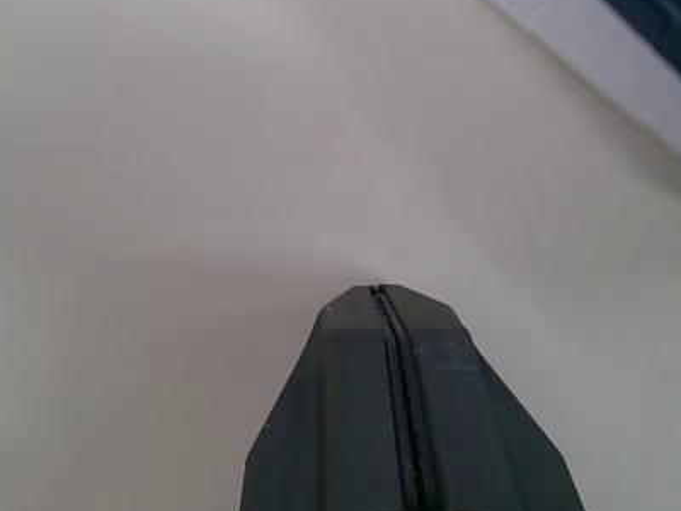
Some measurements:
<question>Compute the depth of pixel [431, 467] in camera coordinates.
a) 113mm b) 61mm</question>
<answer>b)</answer>
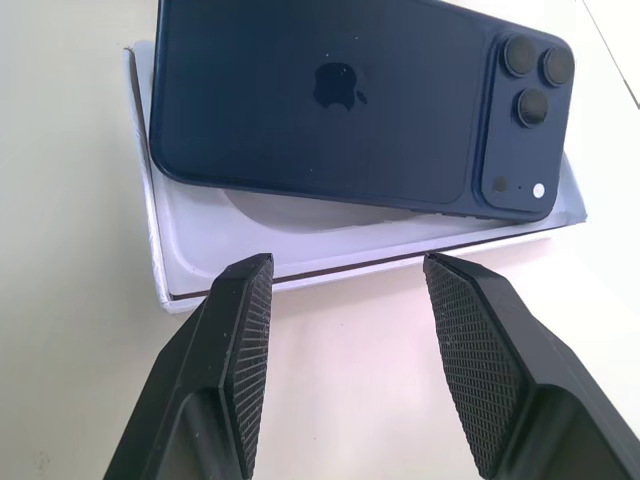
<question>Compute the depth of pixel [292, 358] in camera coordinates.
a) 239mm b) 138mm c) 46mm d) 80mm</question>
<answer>b)</answer>
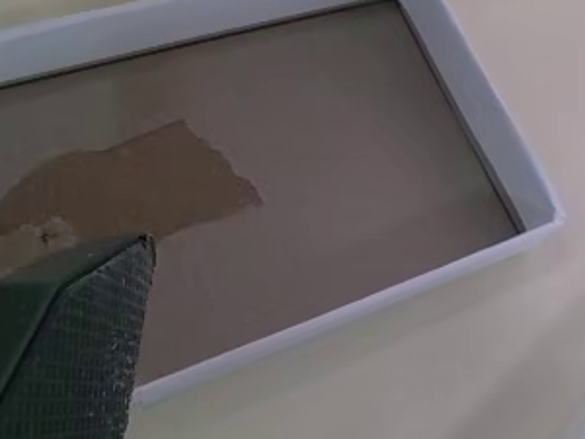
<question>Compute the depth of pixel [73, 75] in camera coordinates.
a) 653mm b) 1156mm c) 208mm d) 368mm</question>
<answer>c)</answer>
